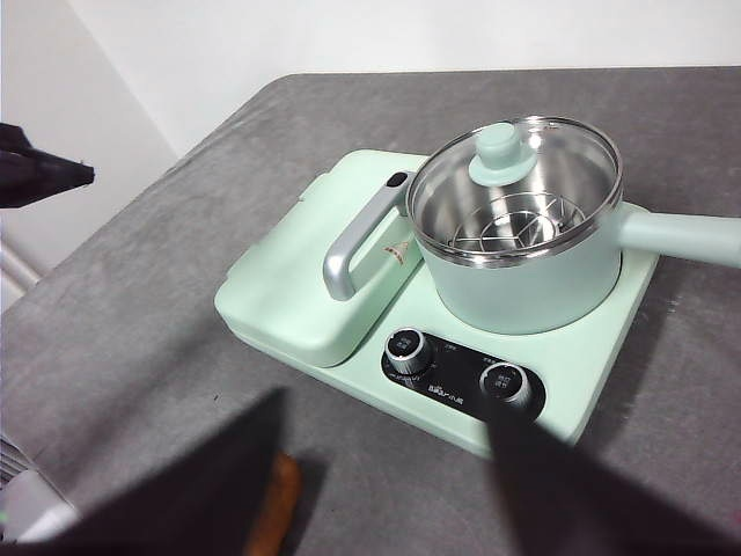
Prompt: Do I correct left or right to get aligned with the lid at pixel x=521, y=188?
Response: Right.

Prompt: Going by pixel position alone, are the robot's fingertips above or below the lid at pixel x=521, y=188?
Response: Below.

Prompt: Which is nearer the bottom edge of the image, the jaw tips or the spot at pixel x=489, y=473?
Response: The spot at pixel x=489, y=473.

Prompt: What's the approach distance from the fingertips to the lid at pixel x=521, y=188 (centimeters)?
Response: 28.5 cm.

